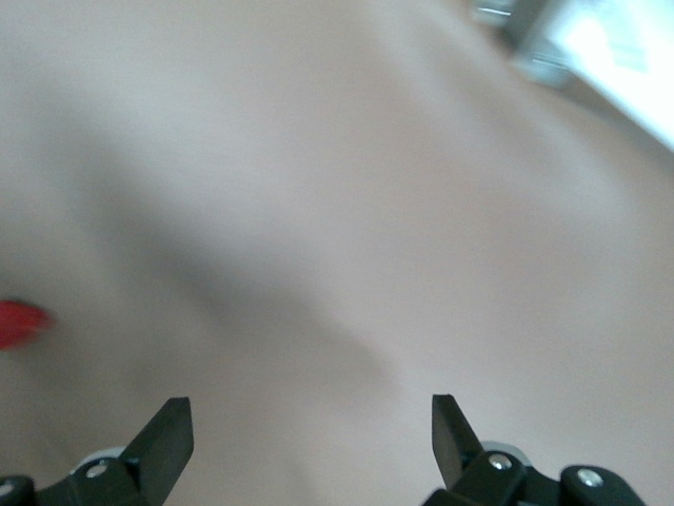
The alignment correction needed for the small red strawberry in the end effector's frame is 17.5 cm left and 1.2 cm up.
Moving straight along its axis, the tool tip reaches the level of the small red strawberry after 7.7 cm.
